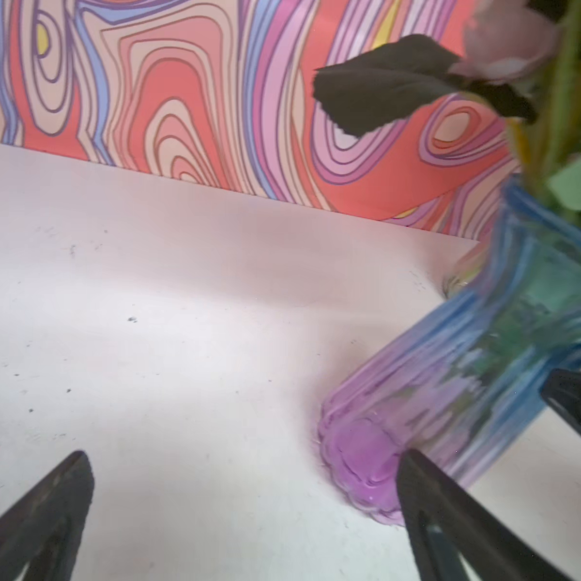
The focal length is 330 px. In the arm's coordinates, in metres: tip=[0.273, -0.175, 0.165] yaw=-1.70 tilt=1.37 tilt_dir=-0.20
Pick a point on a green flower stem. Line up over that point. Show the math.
Green flower stem: pixel (562, 75)
Going straight down, the gripper lands: below the image
Error right in the image: about 0.090 m
Error up in the image: about 0.095 m
Image right, in the arm's axes = (cos(yaw), sin(yaw)) = (cos(-1.70), sin(-1.70)) = (-0.129, -0.992)
Image up, in the arm's axes = (-sin(yaw), cos(yaw)) = (0.992, -0.129)
Move = error right * image right + error up * image up = 0.090 * (-0.129, -0.992) + 0.095 * (0.992, -0.129) = (0.083, -0.102) m
Target = tip + move = (0.273, -0.175) + (0.083, -0.102) = (0.356, -0.277) m
Distance to move = sqrt(0.083^2 + (-0.102)^2) = 0.132 m
Lined up before the move (within 0.02 m)? 0.132 >= 0.02, so no
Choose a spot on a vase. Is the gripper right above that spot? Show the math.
Vase: pixel (559, 305)
Going straight down, the gripper lands: below the image
Error right in the image: about 0.128 m
Error up in the image: about 0.059 m
Image right, in the arm's axes = (cos(yaw), sin(yaw)) = (cos(-1.70), sin(-1.70)) = (-0.129, -0.992)
Image up, in the arm's axes = (-sin(yaw), cos(yaw)) = (0.992, -0.129)
Move = error right * image right + error up * image up = 0.128 * (-0.129, -0.992) + 0.059 * (0.992, -0.129) = (0.042, -0.135) m
Target = tip + move = (0.273, -0.175) + (0.042, -0.135) = (0.315, -0.310) m
Distance to move = sqrt(0.042^2 + (-0.135)^2) = 0.141 m
Lined up (within 0.02 m)? 0.141 >= 0.02, so no
